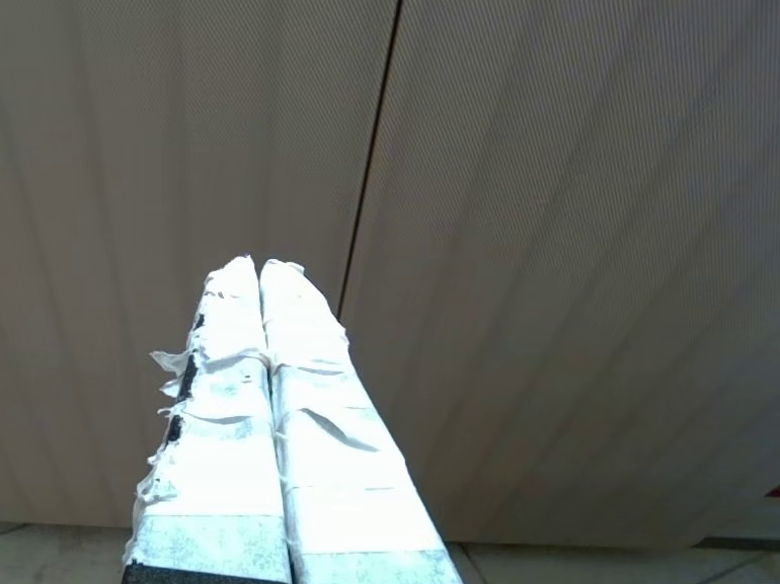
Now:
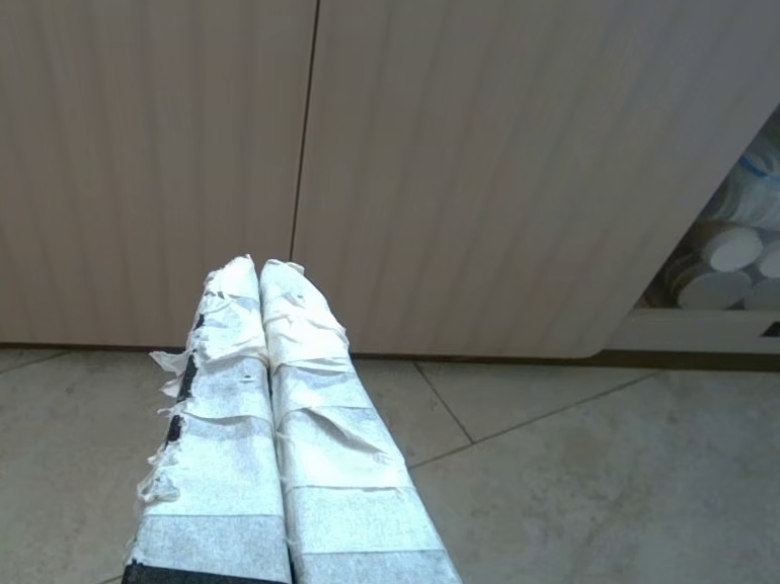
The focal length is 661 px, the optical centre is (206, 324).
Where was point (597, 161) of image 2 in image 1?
[734, 377]
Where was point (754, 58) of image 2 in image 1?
out of view
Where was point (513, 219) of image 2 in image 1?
[607, 429]
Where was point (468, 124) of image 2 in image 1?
[563, 339]
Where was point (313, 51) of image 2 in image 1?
[352, 259]
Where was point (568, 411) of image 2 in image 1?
out of view
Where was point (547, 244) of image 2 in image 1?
[648, 452]
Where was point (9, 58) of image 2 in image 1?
out of view
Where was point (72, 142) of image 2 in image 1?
[19, 346]
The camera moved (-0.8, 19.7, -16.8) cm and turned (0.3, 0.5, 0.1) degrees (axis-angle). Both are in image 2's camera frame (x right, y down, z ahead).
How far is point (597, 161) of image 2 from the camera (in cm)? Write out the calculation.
Match in image 1: (734, 377)
Lens distortion: small
Without the rotation = (734, 377) rotated by (-0.3, -0.5, -0.1) degrees = (725, 379)
Shift in y = 379 - 161 = 218 px
Pixels from centre = 379 - 324 = 55 px
Depth = (focal length × move down - pixels from centre × move ahead) / shift = (661 × 19.7 - 55 × (-16.8)) / 218 = (13021.7 - (-924)) / 218 = 13945.7 / 218 = 64.0 cm
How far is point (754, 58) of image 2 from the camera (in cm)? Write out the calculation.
Match in image 1: out of view, so can't triangulate
Depth by eye ≈ 55.1 cm
